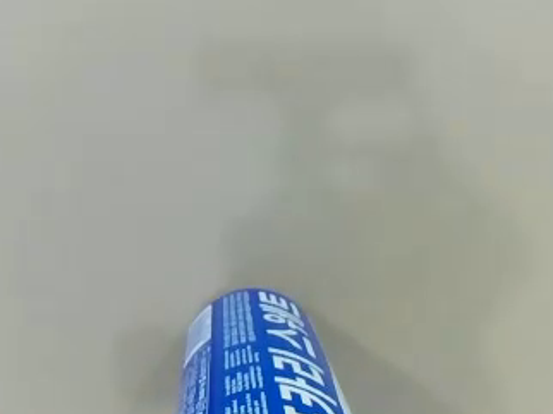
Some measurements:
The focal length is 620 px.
Operator: Find the depth of the point at 188,241.
Robot: 23.7 centimetres
Operator: Can you measure the point at 531,176 to the point at 481,260?
Robot: 4.0 centimetres
Operator: I want to know how far the point at 67,306 is from the camera.
Robot: 23.8 centimetres
Operator: Guess how far the point at 469,150 is from the lens.
Robot: 23.7 centimetres
Operator: How far into the scene is the point at 354,81, counting from the camera?
Robot: 23.5 centimetres
